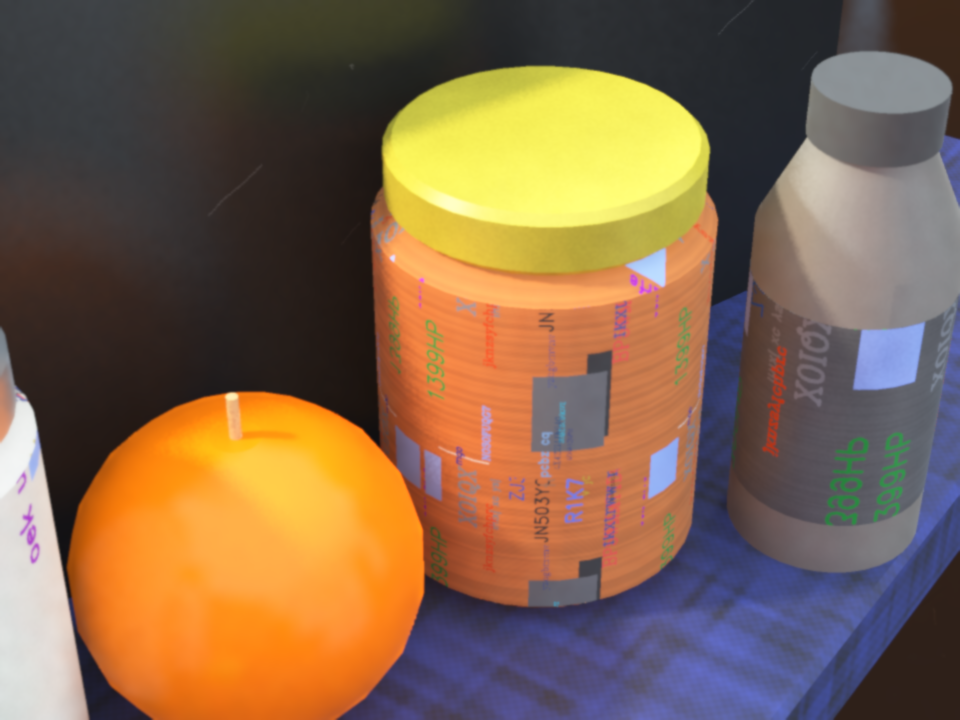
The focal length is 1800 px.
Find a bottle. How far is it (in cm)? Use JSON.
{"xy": [848, 321], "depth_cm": 39.9}
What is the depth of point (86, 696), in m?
0.408
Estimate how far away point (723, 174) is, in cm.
51.2
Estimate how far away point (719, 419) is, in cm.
49.2
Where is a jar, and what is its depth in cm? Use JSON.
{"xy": [544, 328], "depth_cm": 37.8}
